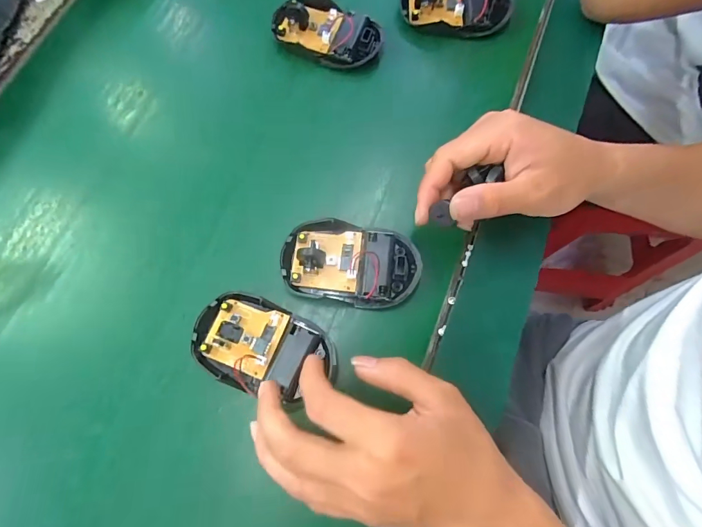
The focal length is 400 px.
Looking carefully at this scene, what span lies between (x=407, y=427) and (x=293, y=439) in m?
0.061

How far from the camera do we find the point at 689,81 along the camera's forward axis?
493 mm

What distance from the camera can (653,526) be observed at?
27.6 cm

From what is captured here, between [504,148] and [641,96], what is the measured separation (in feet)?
1.347

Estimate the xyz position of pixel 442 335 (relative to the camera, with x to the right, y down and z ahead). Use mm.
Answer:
(65, 51, 286)

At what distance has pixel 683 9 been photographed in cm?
31.8

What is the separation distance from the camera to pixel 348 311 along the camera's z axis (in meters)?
0.292

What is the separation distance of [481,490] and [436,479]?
0.028 metres

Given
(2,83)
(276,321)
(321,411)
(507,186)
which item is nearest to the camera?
(321,411)

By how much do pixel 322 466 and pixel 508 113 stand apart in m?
0.230

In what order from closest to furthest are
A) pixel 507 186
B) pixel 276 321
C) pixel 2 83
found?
pixel 507 186 → pixel 276 321 → pixel 2 83

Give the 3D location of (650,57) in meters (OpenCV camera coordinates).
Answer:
(0.389, -0.268, 0.527)

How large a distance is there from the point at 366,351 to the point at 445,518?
0.112 metres

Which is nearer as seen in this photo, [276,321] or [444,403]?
[444,403]

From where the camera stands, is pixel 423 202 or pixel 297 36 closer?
pixel 423 202

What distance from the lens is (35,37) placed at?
35.1 centimetres

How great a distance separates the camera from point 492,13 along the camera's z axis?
0.350 metres

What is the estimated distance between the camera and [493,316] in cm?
28.9

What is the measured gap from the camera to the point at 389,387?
236 mm

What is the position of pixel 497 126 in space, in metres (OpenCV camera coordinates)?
(0.090, -0.084, 0.248)

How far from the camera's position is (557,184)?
0.251 meters

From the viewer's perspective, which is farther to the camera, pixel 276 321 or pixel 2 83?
pixel 2 83

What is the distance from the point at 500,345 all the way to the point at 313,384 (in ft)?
0.461
